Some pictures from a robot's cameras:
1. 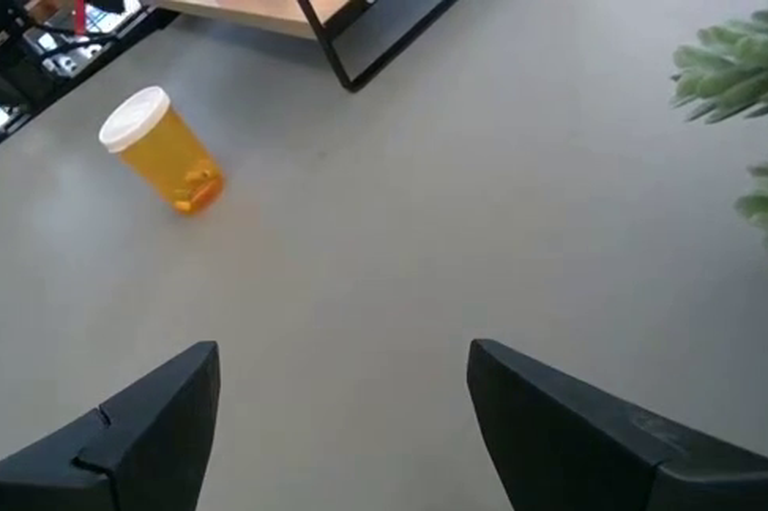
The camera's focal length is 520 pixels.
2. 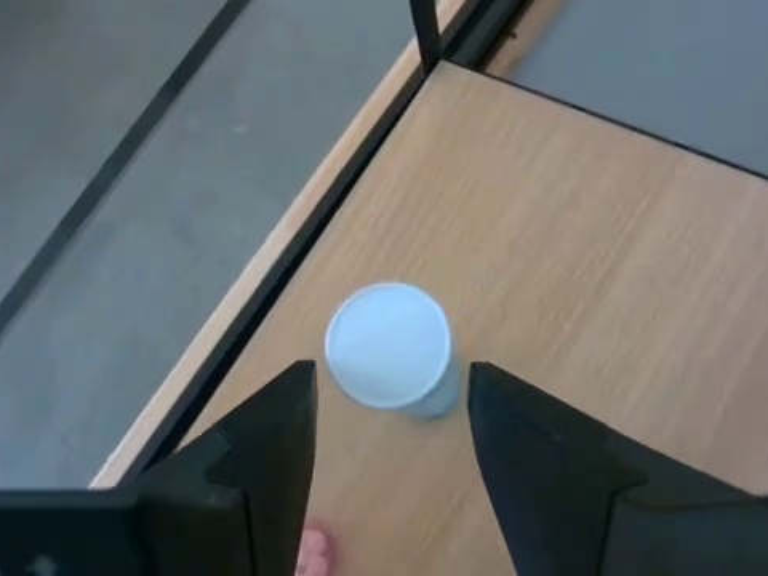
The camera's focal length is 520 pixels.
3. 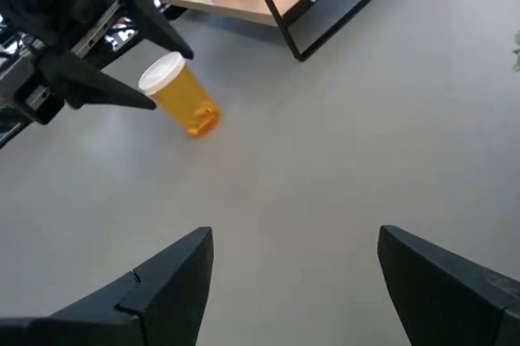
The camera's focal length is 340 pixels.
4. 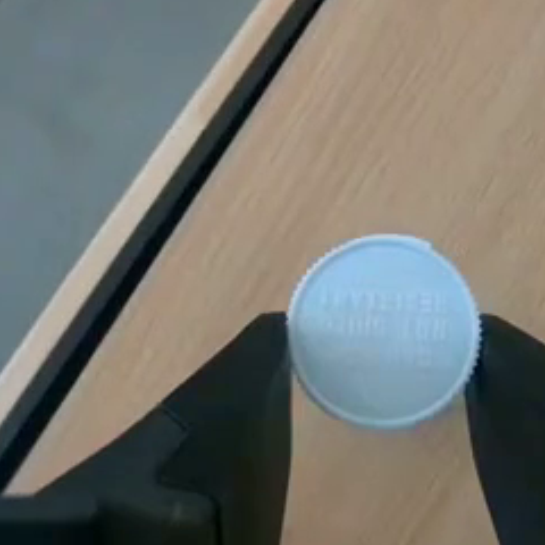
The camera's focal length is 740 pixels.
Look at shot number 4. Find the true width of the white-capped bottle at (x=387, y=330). approx. 26 mm
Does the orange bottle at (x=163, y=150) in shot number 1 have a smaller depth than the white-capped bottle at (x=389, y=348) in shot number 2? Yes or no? no
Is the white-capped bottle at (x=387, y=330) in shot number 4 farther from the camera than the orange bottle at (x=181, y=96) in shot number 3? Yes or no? no
